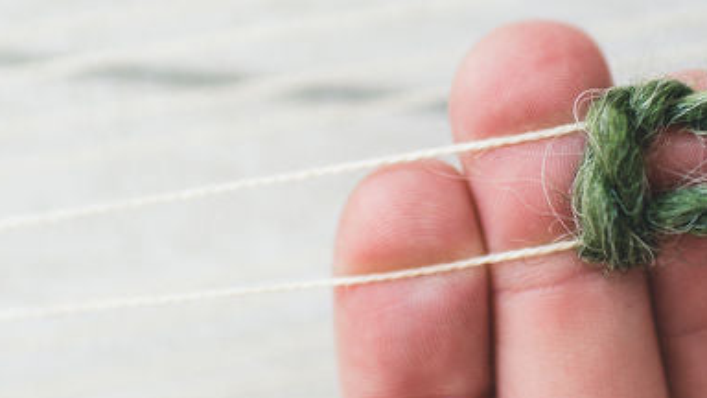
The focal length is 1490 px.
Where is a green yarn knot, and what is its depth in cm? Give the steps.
Position in the image: (623, 174)
Opposite edges: (606, 268), (639, 83)
Size in pixels = sqrt((639 - 606)**2 + (268 - 83)**2) = 188 px
Real size ~ 1.9 cm
Depth = focal length * real size / size in pixels = 1490 * 1.9 / 188 = 15.1 cm
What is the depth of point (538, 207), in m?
0.158
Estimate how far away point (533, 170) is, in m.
0.158
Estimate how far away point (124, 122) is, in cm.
17.8
